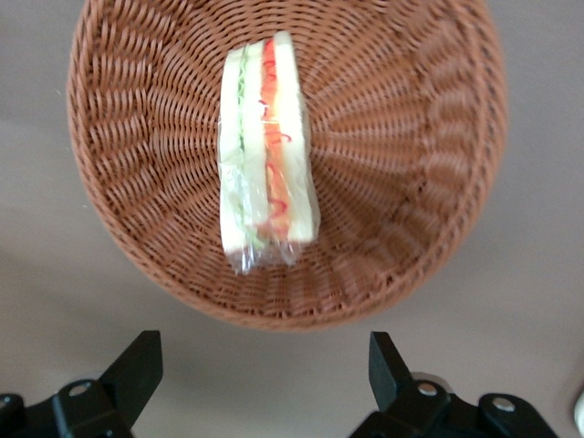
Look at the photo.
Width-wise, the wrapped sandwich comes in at 5.3 centimeters.
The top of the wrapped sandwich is 12.7 centimeters above the table.
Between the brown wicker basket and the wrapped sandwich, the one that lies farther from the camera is the brown wicker basket.
